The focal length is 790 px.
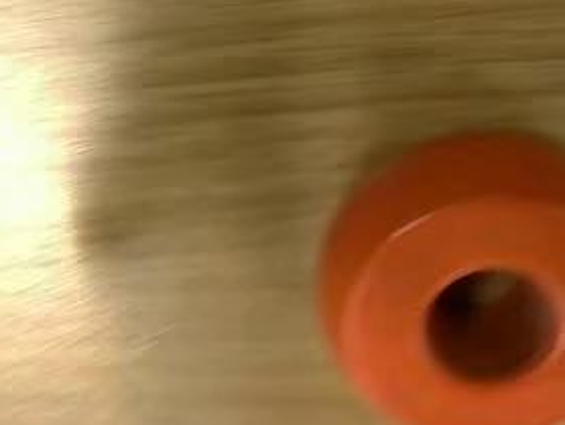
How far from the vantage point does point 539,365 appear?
0.101 meters

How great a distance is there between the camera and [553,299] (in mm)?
97

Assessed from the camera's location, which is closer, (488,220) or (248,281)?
(488,220)

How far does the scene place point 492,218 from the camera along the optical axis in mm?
92

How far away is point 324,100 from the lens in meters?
0.108

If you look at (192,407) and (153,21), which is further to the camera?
(192,407)

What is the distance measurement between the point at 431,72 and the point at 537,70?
0.047 feet

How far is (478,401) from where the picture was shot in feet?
0.340

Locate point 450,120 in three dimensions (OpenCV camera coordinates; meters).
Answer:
(0.023, -0.013, 0.108)

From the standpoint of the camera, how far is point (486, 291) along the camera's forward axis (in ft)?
0.351

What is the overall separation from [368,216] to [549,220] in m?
0.022

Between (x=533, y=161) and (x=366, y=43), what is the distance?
27 mm

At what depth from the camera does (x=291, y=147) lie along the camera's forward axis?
111 mm

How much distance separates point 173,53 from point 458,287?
0.050 m

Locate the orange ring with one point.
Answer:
[405, 328]

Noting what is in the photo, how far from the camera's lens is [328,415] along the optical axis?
0.431 ft

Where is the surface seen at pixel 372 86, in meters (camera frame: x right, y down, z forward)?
(0.012, -0.017, 0.106)
